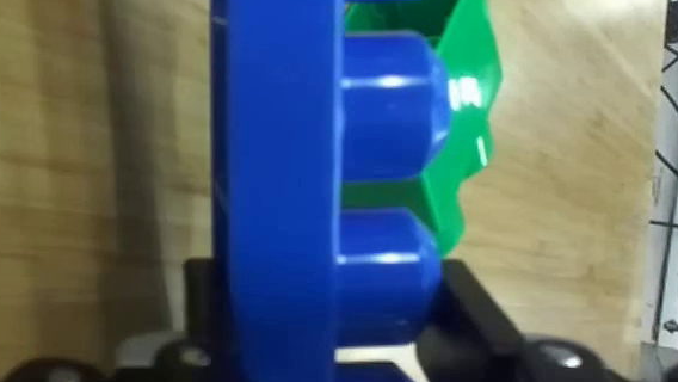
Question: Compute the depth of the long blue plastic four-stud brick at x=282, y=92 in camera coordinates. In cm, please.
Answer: Around 13.5 centimetres.

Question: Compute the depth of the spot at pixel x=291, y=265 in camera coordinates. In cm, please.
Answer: Around 14.3 centimetres.

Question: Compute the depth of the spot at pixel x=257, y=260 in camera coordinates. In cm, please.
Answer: Around 14.2 centimetres.

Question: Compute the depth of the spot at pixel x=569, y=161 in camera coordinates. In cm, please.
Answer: Around 46.9 centimetres.

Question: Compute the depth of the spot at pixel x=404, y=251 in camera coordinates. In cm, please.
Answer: Around 15.5 centimetres.

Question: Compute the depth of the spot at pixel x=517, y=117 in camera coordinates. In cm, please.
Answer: Around 38.3 centimetres.

